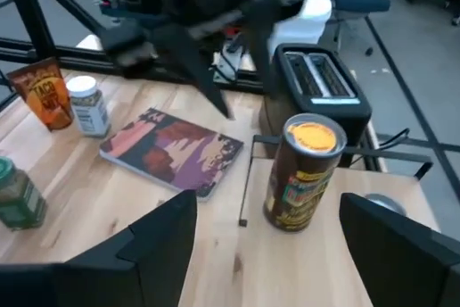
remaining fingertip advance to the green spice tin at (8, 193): 215 millimeters
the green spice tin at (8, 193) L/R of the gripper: left
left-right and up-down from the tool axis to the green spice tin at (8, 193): 299 millimeters to the left / 111 millimeters down
